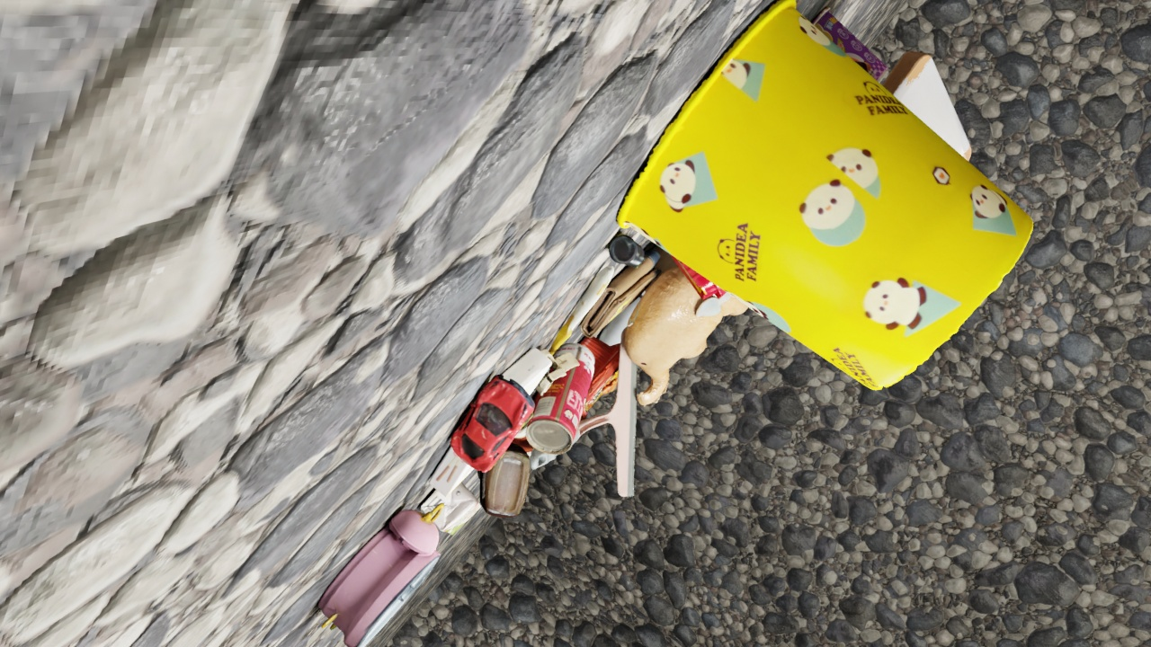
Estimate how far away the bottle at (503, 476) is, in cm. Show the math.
Edges: (514, 443), (498, 517)
Actual size ≈ 8.6 cm
Size in the image = √((514 − 498)² + (517 − 443)²) = 76 px
Focal length ≈ 830 px
Depth = focal length × actual size ÷ size in the image = 830 × 8.6 ÷ 76 = 93.9 cm
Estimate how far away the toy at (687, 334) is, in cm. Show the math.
Edges: (739, 298), (638, 402)
Actual size ≈ 18.9 cm
Size in the image = √((739 − 638)² + (402 − 298)²) = 145 px
Depth = focal length × actual size ÷ size in the image = 830 × 18.9 ÷ 145 = 108.2 cm
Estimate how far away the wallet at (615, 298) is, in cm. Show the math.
Edges: (581, 332), (660, 253)
Actual size ≈ 13.7 cm
Size in the image = √((660 − 581)² + (332 − 253)²) = 112 px
Depth = focal length × actual size ÷ size in the image = 830 × 13.7 ÷ 112 = 101.5 cm
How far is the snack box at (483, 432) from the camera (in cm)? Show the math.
Edges: (542, 349), (444, 495)
Actual size ≈ 17.2 cm
Size in the image = √((542 − 444)² + (495 − 349)²) = 176 px
Depth = focal length × actual size ÷ size in the image = 830 × 17.2 ÷ 176 = 81.1 cm
